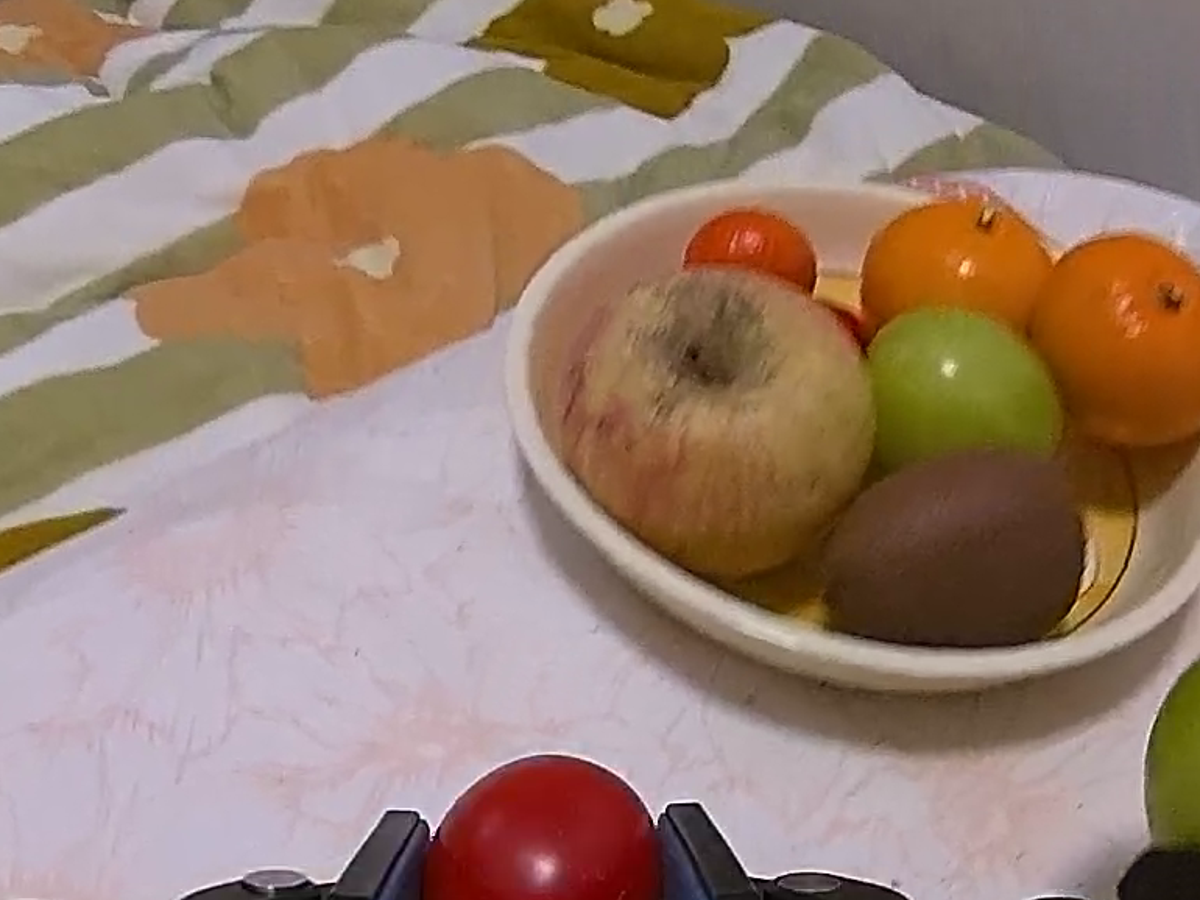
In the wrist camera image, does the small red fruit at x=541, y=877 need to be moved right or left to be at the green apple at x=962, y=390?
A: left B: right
B
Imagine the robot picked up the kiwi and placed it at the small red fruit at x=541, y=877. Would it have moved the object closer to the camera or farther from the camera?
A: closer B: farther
A
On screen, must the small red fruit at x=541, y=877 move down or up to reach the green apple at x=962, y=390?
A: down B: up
B
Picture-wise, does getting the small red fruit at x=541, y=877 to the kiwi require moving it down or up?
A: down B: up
B
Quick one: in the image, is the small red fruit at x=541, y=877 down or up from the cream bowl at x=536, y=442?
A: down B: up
A
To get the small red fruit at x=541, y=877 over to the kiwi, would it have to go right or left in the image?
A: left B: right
B
